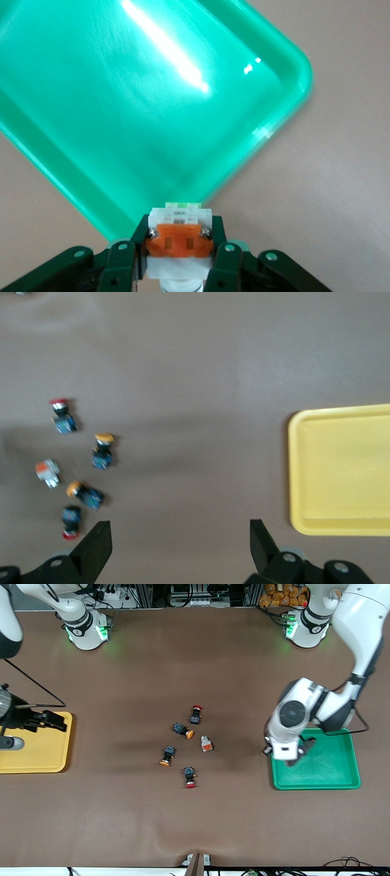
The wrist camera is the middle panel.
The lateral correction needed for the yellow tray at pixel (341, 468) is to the right.
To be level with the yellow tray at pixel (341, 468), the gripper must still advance 32 cm.
